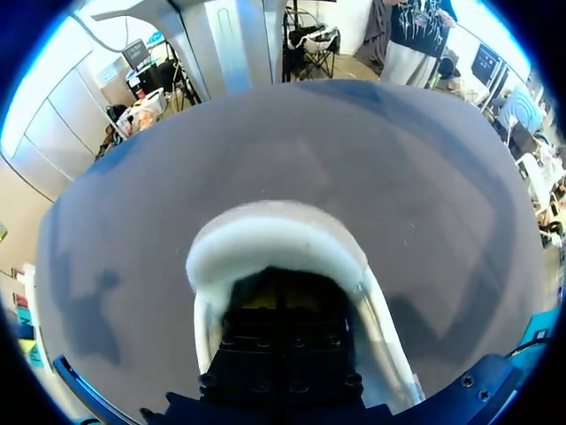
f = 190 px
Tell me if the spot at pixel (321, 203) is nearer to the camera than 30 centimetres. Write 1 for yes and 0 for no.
1
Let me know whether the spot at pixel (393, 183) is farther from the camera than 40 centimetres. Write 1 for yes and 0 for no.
0
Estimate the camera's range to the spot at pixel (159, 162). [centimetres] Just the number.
20.7
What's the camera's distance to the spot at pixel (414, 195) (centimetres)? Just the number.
16.7
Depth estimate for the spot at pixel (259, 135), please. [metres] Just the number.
0.207
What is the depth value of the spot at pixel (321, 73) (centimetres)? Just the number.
160.8
